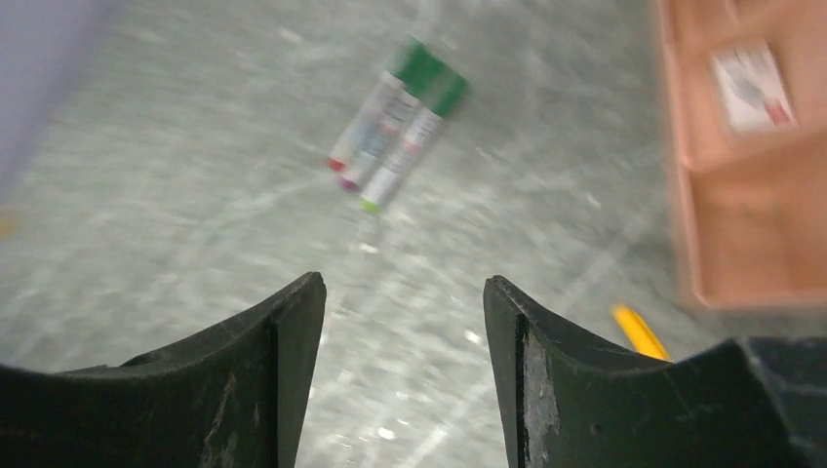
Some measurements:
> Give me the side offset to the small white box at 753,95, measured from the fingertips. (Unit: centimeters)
20.5 centimeters right
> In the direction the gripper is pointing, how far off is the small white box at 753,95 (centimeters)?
around 14.4 centimeters
